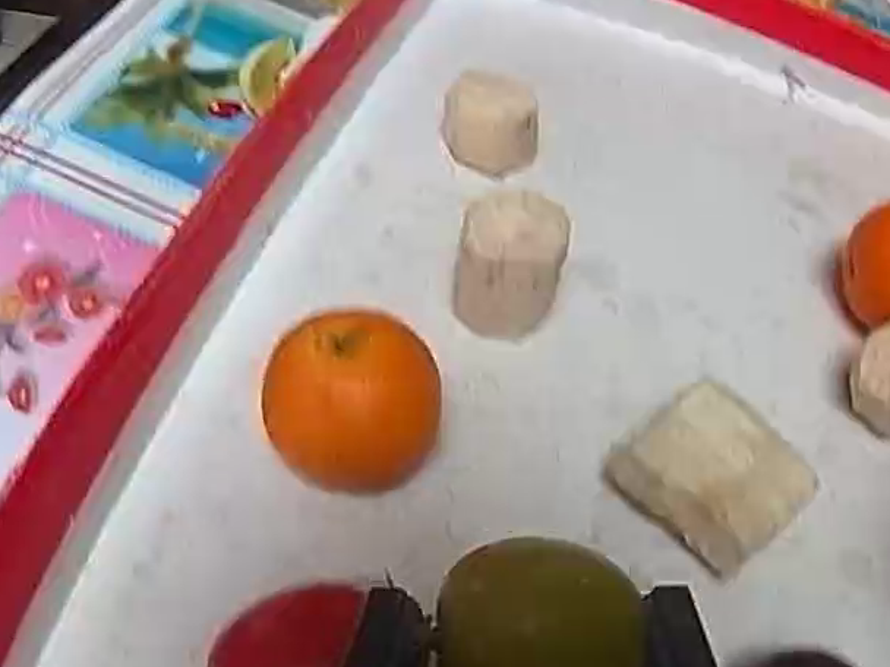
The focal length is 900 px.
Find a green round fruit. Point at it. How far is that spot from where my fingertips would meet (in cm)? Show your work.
Where the fingertips would meet: at (520, 615), depth ~ 13.1 cm
Green round fruit: at (539, 625), depth ~ 10.4 cm
Forward = object depth - fingertip depth = 10.4 - 13.1 = -2.7 cm
Right of the fingertips ~ 0.2 cm
Down from the fingertips ~ -0.6 cm
Straight-line distance = sqrt(forward**2 + right**2 + down**2) = sqrt((-2.7)**2 + 0.2**2 + (-0.6)**2) = 2.8 cm
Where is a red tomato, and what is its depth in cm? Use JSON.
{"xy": [296, 638], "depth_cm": 12.9}
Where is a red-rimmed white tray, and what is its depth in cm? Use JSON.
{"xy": [719, 123], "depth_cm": 26.5}
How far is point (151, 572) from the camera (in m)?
0.158
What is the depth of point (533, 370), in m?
0.199
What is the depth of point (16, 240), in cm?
18.7
